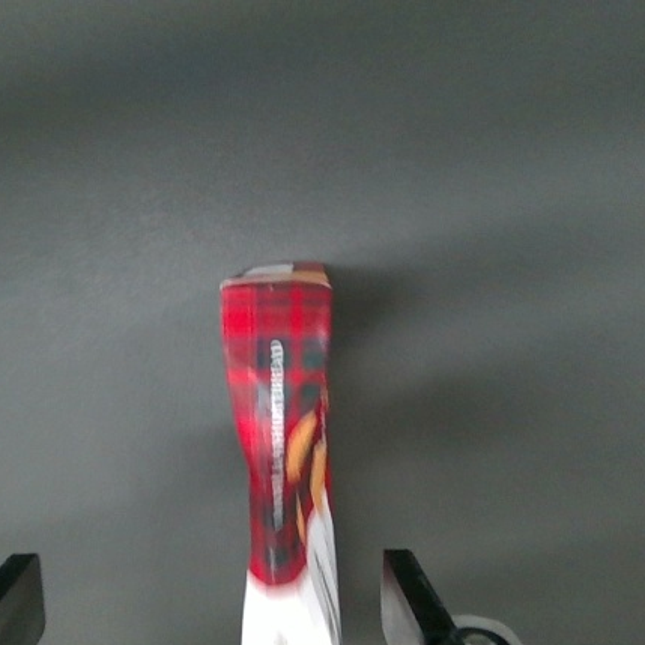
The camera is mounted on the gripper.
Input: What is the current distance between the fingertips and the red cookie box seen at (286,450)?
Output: roughly 0.07 m
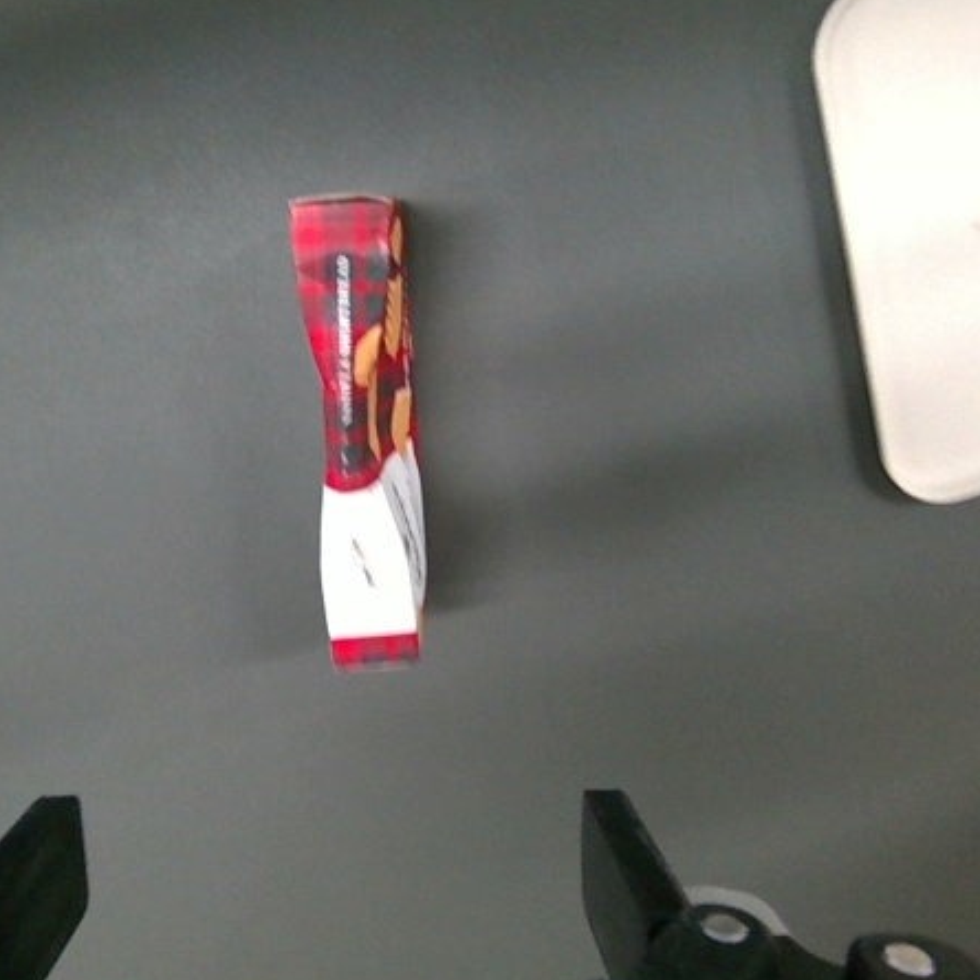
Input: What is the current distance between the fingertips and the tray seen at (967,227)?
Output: roughly 0.45 m
